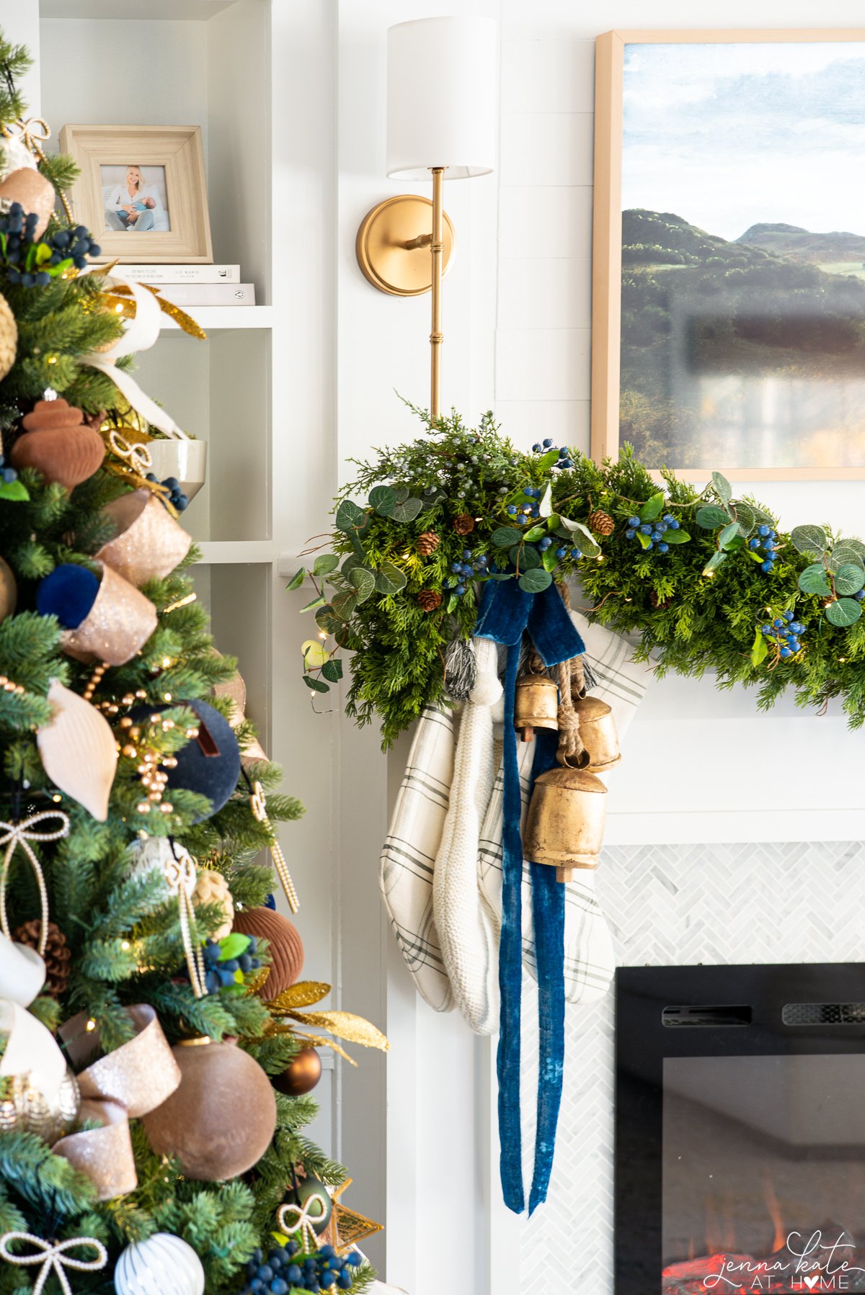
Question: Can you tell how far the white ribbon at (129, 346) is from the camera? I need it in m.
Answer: 1.67m

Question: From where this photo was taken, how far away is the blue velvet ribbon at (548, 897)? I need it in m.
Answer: 2.28m

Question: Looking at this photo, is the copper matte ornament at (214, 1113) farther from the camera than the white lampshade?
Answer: No

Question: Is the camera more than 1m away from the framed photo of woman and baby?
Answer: Yes

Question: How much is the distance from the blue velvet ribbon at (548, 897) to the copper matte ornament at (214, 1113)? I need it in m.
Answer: 0.82m

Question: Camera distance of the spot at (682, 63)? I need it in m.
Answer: 2.49m

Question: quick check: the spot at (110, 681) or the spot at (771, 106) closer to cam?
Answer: The spot at (110, 681)

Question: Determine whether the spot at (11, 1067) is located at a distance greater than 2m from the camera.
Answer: No

